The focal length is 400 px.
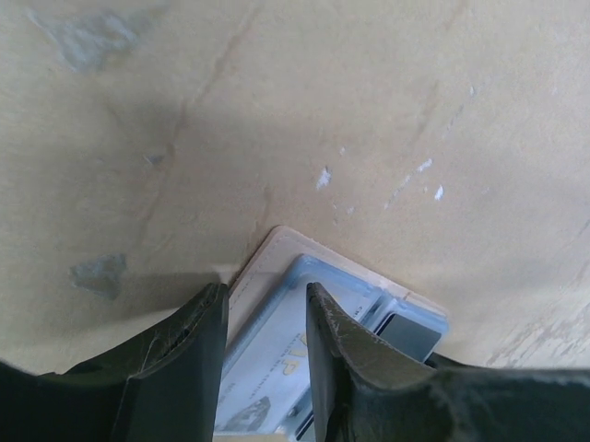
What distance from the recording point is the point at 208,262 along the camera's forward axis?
14.2 cm

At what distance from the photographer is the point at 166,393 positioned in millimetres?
68

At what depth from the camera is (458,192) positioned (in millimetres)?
199

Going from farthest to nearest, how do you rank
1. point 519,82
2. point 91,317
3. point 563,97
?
1. point 563,97
2. point 519,82
3. point 91,317

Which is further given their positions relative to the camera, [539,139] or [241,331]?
[539,139]

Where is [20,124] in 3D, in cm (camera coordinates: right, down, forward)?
(-6.7, -2.4, 9.5)

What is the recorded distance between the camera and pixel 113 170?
111 millimetres

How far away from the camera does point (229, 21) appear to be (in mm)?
109

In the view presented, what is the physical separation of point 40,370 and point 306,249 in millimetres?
103

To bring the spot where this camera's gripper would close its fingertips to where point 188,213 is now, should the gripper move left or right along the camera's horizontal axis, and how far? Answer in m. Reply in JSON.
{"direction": "left", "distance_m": 0.024}

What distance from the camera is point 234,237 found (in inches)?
5.62

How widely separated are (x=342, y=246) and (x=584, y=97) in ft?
0.538

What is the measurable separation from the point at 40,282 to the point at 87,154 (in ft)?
0.138

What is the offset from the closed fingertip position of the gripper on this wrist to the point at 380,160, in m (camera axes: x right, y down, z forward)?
(0.045, -0.051, 0.014)

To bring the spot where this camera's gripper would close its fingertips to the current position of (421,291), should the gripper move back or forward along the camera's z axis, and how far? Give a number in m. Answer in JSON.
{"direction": "forward", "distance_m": 0.078}

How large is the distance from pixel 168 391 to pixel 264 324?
0.328ft

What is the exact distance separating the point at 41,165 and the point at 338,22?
9.6 cm

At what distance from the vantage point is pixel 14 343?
0.390 ft

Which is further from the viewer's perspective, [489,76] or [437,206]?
[437,206]

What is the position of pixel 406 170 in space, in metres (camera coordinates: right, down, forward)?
(0.048, -0.022, 0.173)

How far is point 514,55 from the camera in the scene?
0.570 feet

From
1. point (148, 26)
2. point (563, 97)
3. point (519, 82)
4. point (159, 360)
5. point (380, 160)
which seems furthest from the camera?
point (563, 97)

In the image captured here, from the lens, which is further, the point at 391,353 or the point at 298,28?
the point at 298,28

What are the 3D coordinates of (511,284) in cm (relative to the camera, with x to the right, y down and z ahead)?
(15.3, 4.5, 28.1)

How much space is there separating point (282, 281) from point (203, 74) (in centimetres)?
8.7

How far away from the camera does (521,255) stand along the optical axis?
0.880ft

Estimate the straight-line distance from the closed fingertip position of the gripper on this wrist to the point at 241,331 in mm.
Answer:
29
